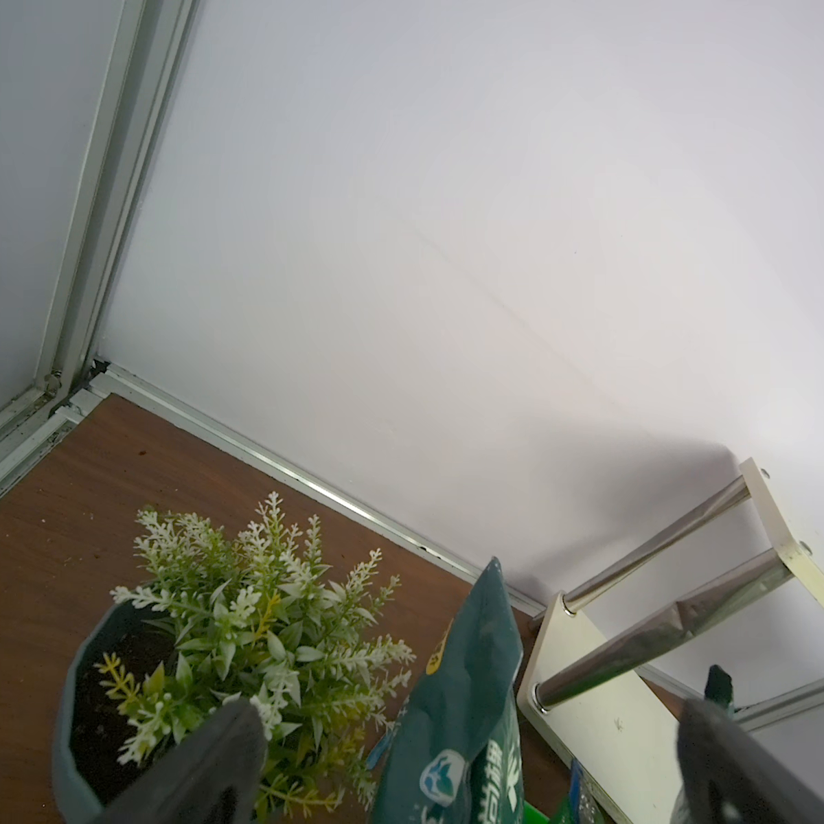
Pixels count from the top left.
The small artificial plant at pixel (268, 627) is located 0.15 metres from the end effector's fingertips.
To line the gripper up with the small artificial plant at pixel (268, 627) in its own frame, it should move 0.09 metres to the left and 0.08 metres down.
